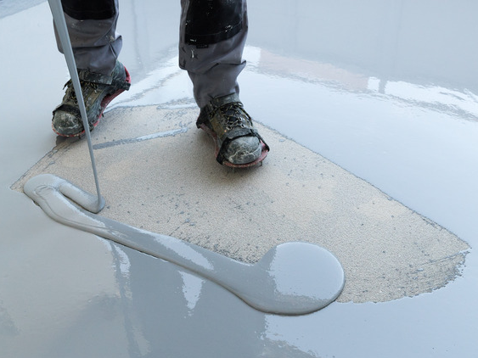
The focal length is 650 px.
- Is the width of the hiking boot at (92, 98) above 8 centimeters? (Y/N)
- Y
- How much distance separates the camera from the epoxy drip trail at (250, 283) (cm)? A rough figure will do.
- 134 centimeters
